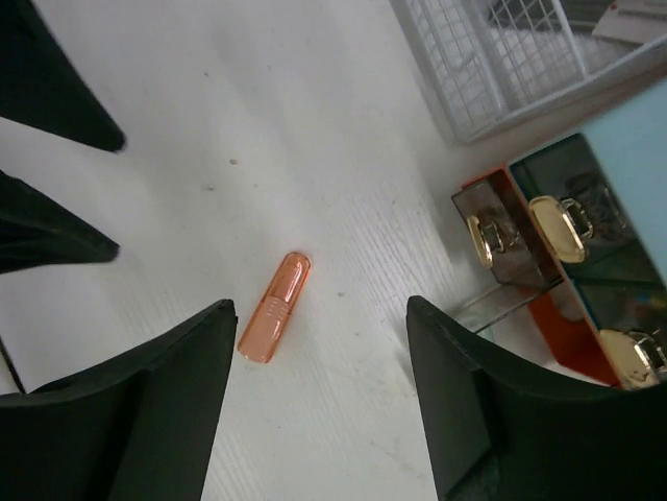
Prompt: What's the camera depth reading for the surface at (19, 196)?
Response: 151mm

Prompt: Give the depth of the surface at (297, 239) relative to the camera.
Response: 314mm

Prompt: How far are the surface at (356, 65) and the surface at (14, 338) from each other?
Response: 328mm

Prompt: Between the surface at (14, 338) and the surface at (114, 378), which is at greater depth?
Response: the surface at (14, 338)

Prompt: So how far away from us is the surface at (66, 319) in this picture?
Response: 300mm

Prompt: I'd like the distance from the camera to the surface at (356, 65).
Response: 321mm

